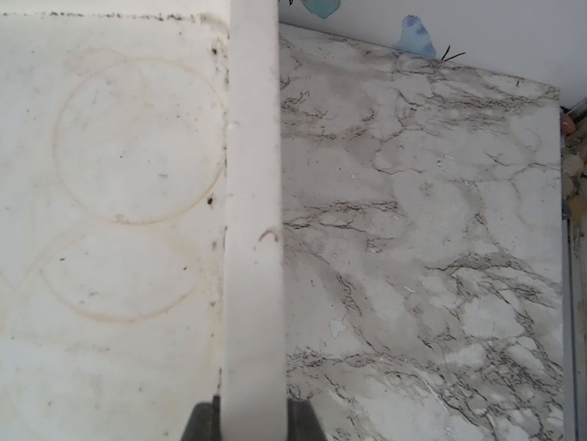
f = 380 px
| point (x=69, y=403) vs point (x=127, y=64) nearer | point (x=69, y=403) |
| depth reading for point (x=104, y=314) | 11.4 centimetres |
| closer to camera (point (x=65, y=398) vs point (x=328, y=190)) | point (x=65, y=398) |
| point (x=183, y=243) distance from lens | 12.0 centimetres |
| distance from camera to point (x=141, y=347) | 11.2 centimetres |
